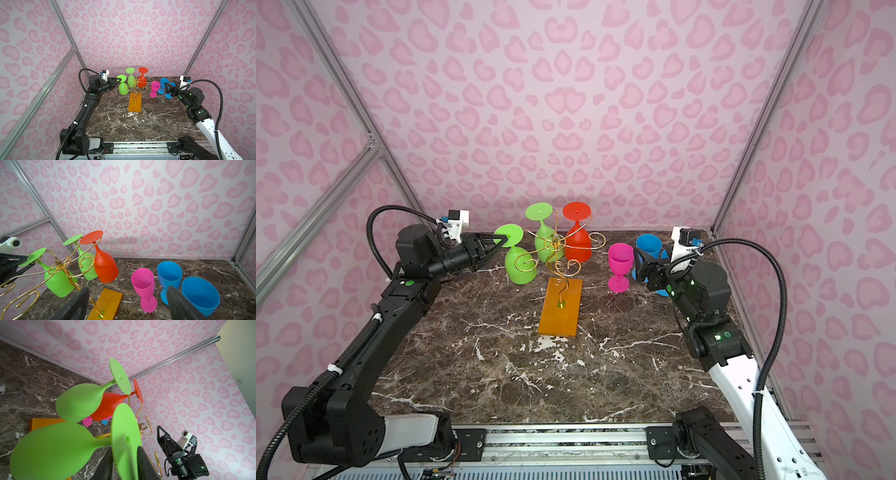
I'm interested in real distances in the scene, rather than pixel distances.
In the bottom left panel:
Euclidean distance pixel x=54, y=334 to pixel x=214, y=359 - 102.7 cm
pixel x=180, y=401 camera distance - 75.5 cm
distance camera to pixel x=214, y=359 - 69.0 cm
